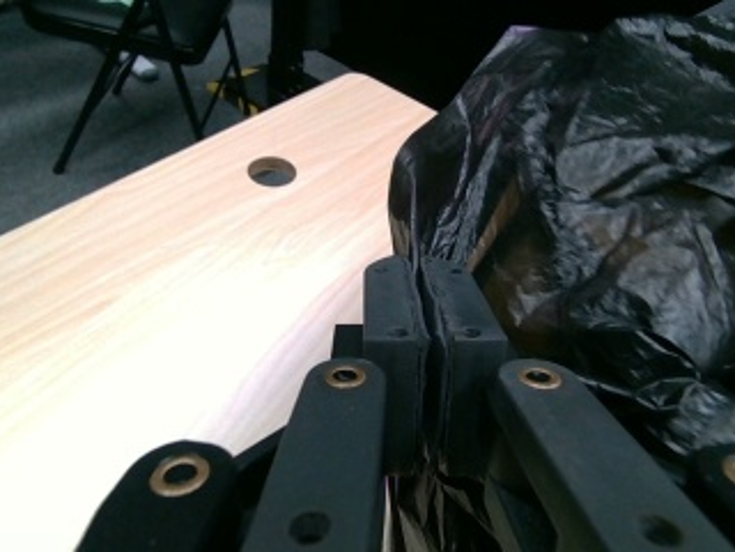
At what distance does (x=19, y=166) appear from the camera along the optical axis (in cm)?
135.8

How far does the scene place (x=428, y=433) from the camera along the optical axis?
0.286ft

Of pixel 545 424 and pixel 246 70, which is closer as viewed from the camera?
pixel 545 424

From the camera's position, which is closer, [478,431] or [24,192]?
[478,431]

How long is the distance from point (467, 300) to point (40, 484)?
0.318 metres

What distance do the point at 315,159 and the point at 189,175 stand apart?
0.133m

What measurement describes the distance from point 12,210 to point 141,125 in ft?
1.549

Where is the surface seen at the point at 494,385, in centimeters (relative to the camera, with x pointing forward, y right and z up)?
(7.6, 1.9, -1.7)

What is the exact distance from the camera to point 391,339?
3.19 inches

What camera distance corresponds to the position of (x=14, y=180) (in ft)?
4.336

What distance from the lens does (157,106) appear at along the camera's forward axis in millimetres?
1641

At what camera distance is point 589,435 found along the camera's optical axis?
6.1cm

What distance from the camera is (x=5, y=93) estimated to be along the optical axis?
1.556 m

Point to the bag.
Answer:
(644, 196)

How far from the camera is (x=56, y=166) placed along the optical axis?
4.446 ft

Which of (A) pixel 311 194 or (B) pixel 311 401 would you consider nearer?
(B) pixel 311 401

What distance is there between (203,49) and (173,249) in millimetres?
923

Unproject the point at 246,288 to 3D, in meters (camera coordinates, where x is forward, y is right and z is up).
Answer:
(0.414, -0.100, -0.010)
